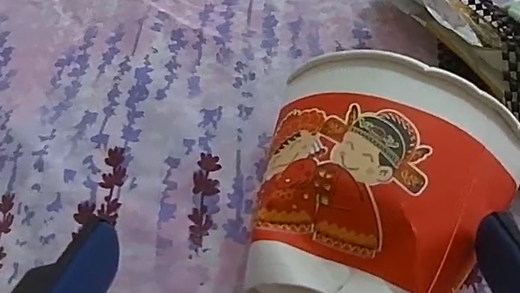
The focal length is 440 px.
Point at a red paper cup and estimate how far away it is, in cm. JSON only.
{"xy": [374, 193], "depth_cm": 10.7}
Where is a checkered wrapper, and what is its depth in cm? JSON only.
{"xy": [510, 64], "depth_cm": 16.9}
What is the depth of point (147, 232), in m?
0.140
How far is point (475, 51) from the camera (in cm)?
18.4
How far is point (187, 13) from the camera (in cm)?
22.4
